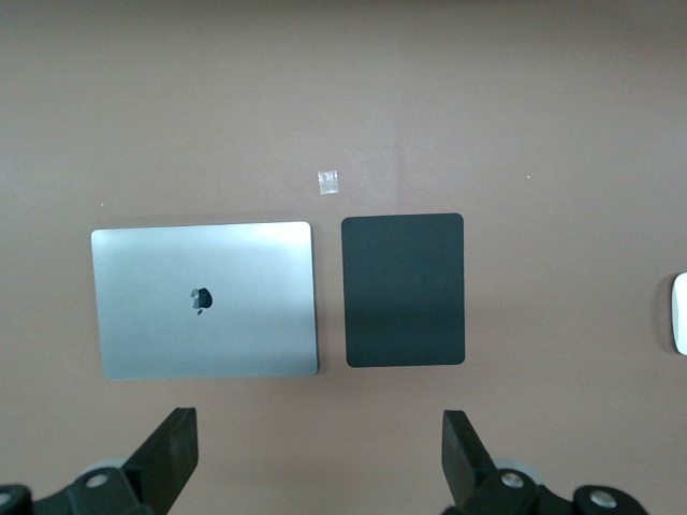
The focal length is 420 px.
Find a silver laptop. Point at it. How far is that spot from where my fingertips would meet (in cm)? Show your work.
Where the fingertips would meet: at (320, 419), depth ≈ 16.4 cm
Silver laptop: at (201, 300), depth ≈ 56.8 cm
Ahead = object depth - fingertip depth = 56.8 - 16.4 = 40.4 cm
Right of the fingertips ≈ -18.9 cm
Down from the fingertips ≈ -0.9 cm
Distance = √(ahead² + right² + down²) = √(40.4² + (-18.9)² + (-0.9)²) = 44.6 cm
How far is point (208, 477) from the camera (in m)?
0.602
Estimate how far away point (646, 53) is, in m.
0.528
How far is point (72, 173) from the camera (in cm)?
57.0
